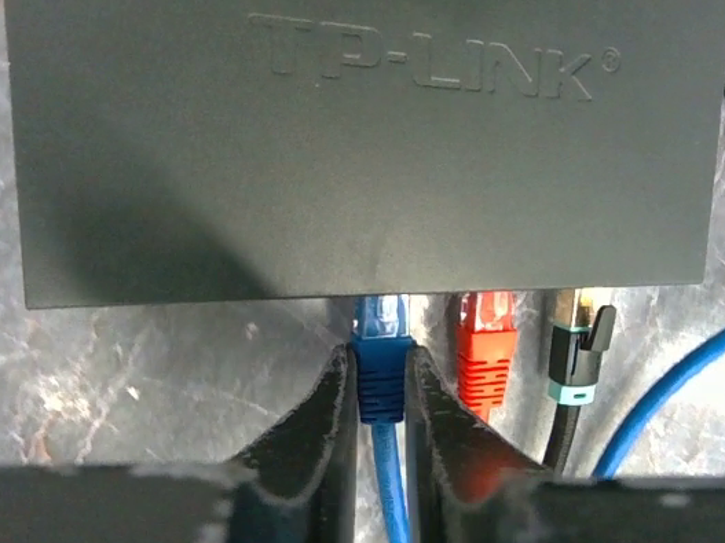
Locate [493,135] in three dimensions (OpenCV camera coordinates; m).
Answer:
(0.029, -0.030, 0.131)

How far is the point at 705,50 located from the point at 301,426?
13.4 centimetres

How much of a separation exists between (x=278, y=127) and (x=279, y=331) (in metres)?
0.053

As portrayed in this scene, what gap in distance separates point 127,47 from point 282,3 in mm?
30

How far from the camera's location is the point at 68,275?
0.365 ft

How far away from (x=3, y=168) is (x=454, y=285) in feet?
0.321

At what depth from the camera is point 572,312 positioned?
6.16 inches

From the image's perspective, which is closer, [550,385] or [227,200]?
[227,200]

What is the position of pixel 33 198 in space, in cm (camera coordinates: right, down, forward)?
(-5.8, -1.3, 10.8)

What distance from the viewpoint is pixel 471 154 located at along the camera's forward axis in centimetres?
13.0

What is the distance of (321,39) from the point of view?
0.386 feet

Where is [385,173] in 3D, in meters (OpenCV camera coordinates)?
(0.005, -0.020, 0.125)

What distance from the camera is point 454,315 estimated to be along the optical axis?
0.158m

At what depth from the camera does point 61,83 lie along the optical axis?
0.350 feet

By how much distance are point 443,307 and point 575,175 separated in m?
0.048

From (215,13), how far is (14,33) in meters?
0.033

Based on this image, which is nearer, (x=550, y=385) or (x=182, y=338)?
(x=182, y=338)

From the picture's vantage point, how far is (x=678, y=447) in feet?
0.633

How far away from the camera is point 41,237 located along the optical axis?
0.358 feet

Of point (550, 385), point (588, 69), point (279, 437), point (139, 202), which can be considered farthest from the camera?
point (550, 385)

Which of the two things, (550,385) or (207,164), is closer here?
(207,164)

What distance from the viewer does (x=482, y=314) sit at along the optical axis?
148 mm

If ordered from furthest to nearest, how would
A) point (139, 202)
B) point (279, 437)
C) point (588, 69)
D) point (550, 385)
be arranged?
point (550, 385), point (588, 69), point (139, 202), point (279, 437)
